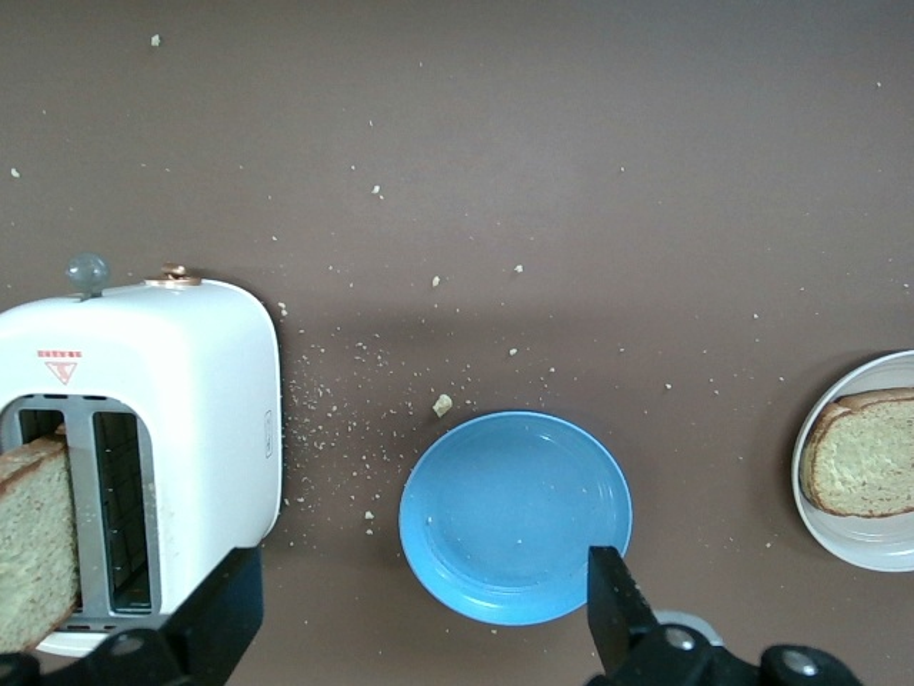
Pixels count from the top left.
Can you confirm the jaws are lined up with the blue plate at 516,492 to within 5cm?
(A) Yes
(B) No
B
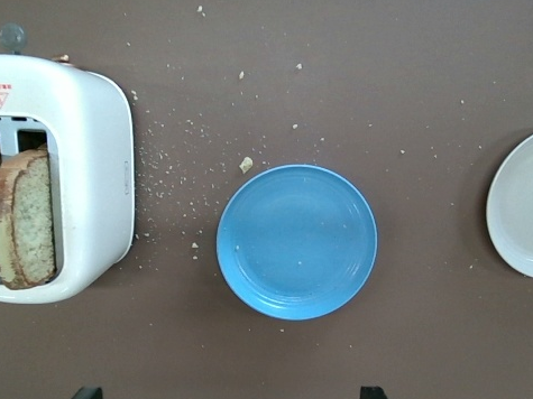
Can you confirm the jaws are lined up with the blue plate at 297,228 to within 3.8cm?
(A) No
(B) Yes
A
